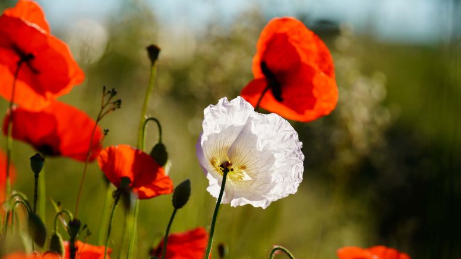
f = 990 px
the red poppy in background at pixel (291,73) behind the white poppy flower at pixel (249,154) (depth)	102 mm
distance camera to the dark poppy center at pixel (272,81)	590 mm
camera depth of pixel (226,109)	472 mm
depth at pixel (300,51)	580 mm
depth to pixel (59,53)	571 mm
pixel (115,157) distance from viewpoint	521 mm
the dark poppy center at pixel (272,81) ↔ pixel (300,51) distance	25 mm
